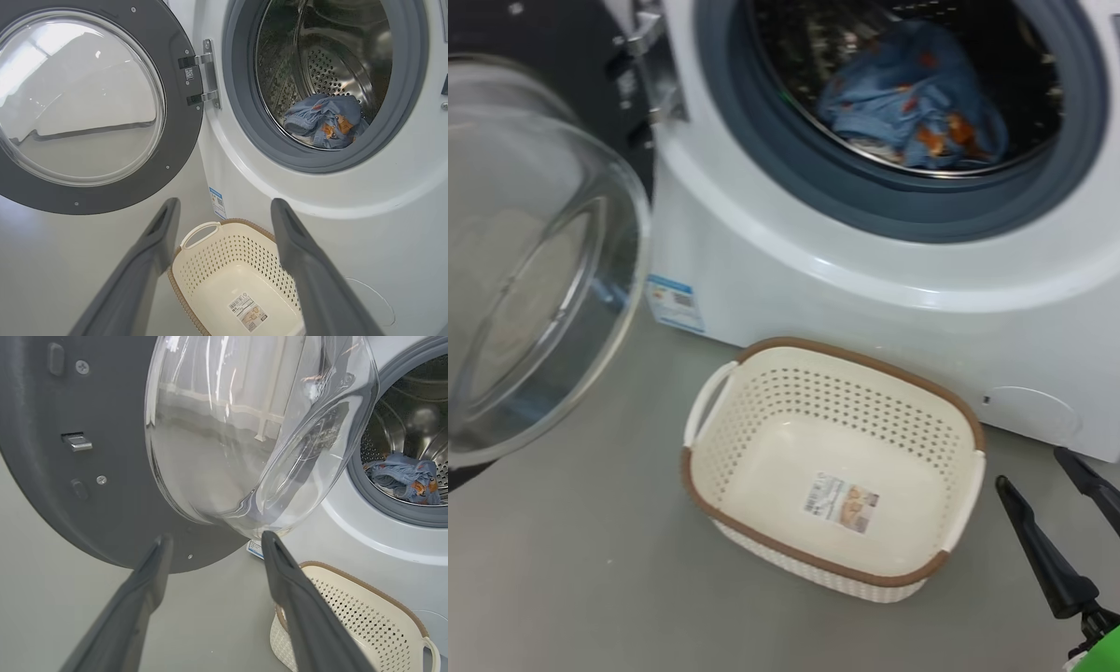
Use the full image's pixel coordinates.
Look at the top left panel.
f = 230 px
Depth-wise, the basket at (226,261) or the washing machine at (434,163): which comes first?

The washing machine.

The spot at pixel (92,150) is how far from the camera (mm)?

About 412mm.

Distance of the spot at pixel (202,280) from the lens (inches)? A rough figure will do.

About 21in.

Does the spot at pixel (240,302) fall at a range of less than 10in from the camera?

No.

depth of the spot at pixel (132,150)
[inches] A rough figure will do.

About 17in.

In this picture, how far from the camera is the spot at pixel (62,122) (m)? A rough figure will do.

About 0.37m.

